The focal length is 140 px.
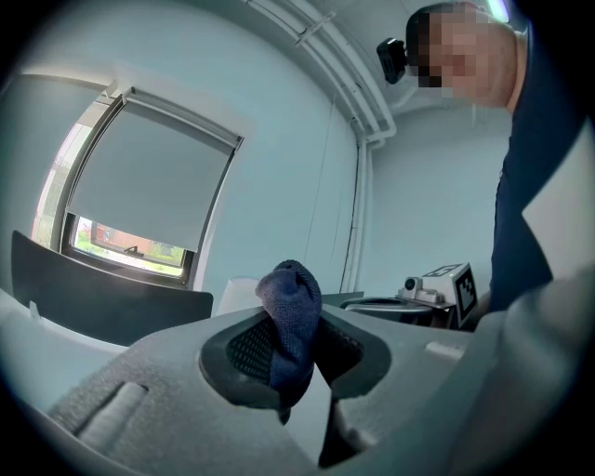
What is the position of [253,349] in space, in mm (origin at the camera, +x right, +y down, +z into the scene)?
(-28, 72, 73)

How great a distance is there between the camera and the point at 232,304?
0.163 m

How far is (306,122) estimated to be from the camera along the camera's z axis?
83.4cm

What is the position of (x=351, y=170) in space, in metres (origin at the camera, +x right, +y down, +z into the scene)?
(0.533, -0.656, 1.270)

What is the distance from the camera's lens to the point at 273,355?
0.087 metres

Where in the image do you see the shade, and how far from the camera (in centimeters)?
(235, 289), 17.1 centimeters

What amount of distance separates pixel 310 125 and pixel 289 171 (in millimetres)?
485

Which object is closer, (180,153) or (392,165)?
(180,153)

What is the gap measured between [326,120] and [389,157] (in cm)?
88.6

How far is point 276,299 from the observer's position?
3.44 inches

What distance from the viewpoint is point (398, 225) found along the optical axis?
3.796ft

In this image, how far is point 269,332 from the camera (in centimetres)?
9.0

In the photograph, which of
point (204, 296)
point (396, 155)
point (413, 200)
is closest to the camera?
point (204, 296)

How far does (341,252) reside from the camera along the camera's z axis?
3.689 feet

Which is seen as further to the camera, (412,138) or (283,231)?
(412,138)

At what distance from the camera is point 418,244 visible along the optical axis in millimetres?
1001

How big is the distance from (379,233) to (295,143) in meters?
1.091

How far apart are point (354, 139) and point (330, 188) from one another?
3.057 feet

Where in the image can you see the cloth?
(290, 321)
